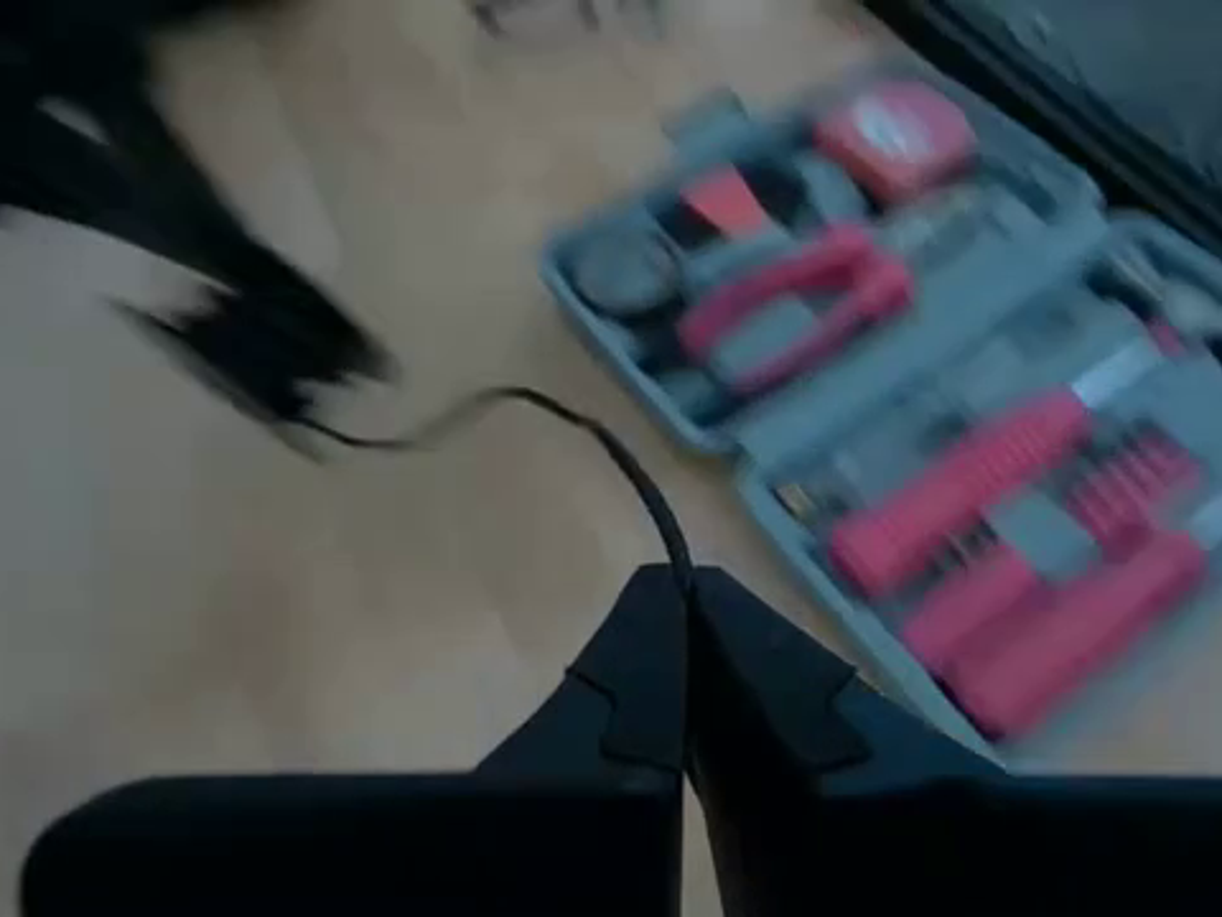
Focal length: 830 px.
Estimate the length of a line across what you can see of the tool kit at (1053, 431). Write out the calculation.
Actual size ≈ 24.9 cm
Edge pixels: (781, 113), (1203, 607)
Size in the image = sqrt((1203 - 781)^2 + (607 - 113)^2) = 650 px
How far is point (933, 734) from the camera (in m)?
0.064
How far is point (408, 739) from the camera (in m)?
0.267
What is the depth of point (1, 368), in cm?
35.7
